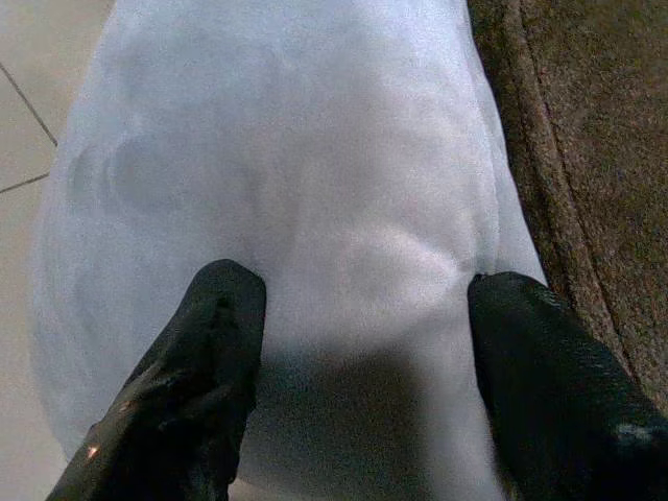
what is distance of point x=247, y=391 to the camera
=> 8.0 cm.
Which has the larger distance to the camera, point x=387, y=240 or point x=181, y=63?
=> Point x=181, y=63 sits farther back.
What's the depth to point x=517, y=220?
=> Maybe 9.7 cm.
